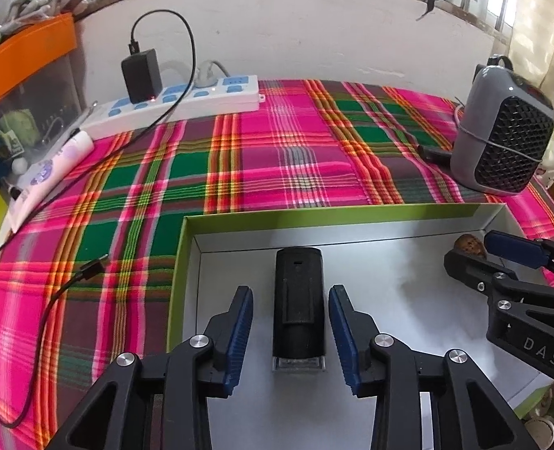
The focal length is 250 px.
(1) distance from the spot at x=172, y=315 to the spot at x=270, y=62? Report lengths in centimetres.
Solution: 43.9
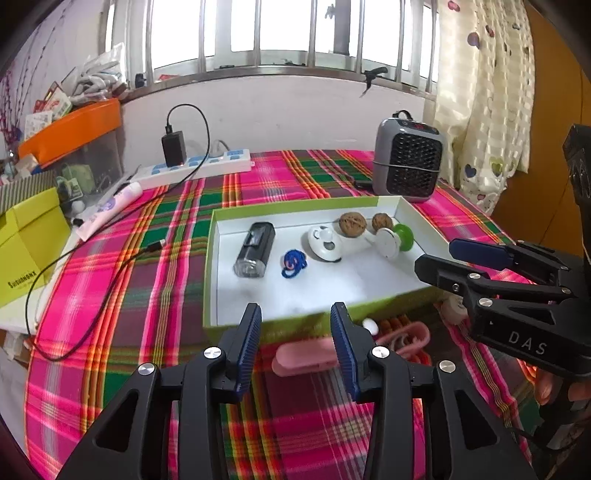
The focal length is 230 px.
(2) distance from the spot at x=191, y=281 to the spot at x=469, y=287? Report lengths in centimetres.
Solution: 22.2
